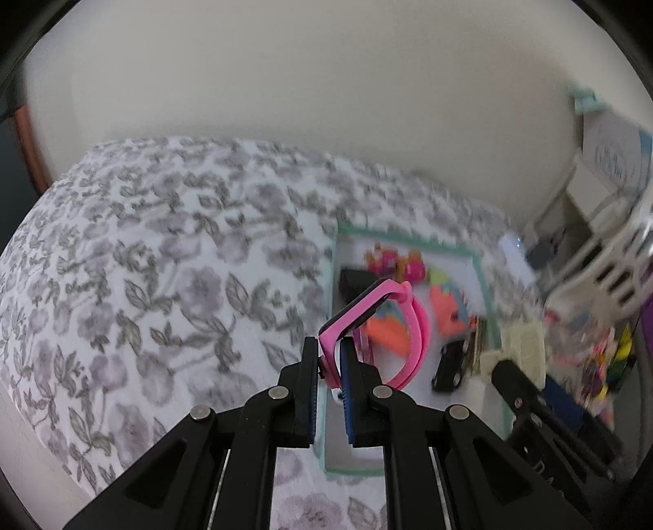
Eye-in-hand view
point (129, 286) z-depth: 25.8cm.
camera range to point (205, 164): 41.9cm.
point (163, 98) camera distance: 41.4cm.
lens-to-point (426, 248) distance: 35.2cm.
